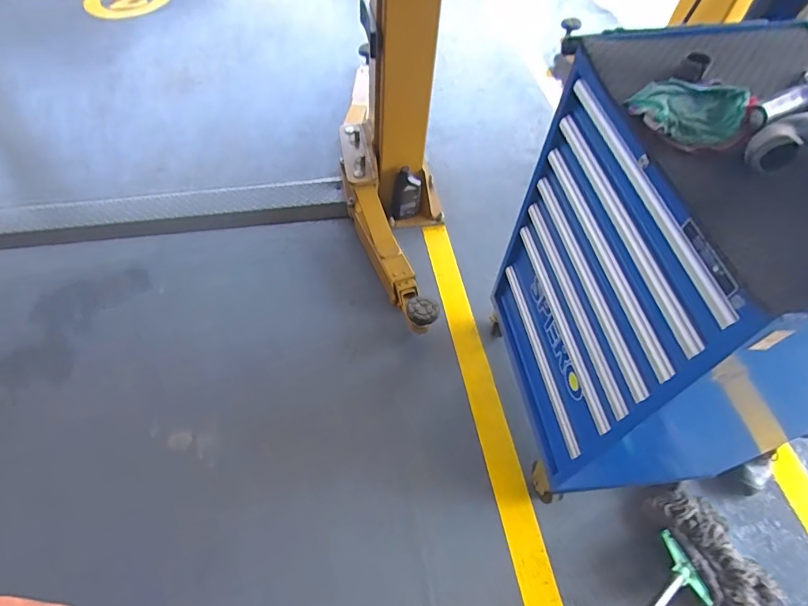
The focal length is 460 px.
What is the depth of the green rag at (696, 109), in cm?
75.7
